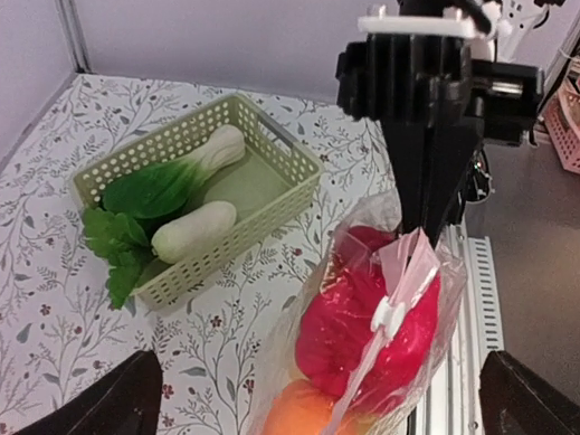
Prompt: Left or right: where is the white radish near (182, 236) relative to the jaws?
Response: Left!

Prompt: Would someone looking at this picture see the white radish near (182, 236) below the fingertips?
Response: No.

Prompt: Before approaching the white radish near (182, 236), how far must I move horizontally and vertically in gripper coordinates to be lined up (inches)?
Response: 6.3 in left; 5.9 in down.

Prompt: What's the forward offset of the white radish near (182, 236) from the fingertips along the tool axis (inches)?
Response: 11.5 in forward.

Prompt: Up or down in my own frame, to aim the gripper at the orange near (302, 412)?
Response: Down.

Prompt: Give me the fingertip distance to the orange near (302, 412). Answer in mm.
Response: About 91 mm.

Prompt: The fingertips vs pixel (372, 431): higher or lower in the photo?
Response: Higher.

